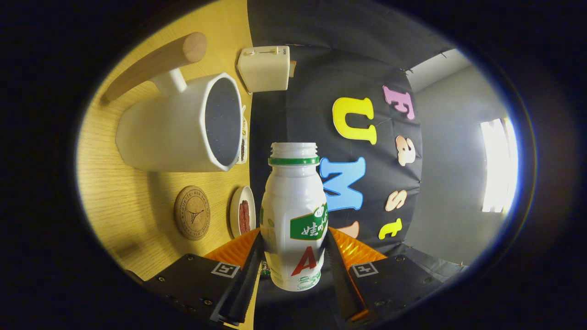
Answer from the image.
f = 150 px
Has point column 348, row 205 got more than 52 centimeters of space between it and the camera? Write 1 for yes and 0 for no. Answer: 1
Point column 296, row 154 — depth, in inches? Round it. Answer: 4
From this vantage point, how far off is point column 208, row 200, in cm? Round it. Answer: 26
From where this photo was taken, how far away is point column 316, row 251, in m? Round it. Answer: 0.11
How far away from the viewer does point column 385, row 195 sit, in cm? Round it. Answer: 97
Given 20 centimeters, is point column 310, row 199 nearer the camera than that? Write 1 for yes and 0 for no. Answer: 1
